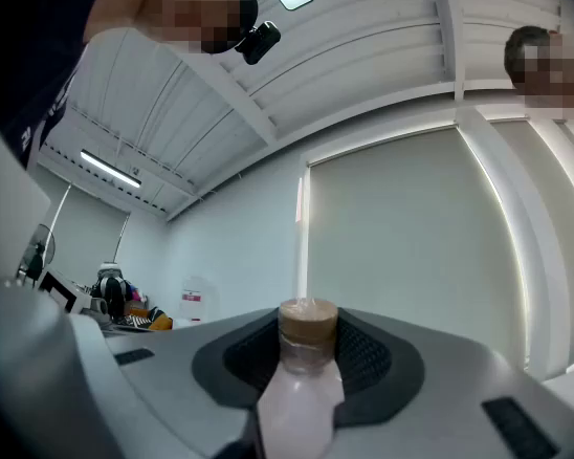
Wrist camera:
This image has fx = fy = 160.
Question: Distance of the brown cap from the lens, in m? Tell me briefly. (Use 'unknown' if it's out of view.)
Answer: It's 0.08 metres away.

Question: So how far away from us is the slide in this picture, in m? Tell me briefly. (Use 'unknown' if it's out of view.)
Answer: unknown

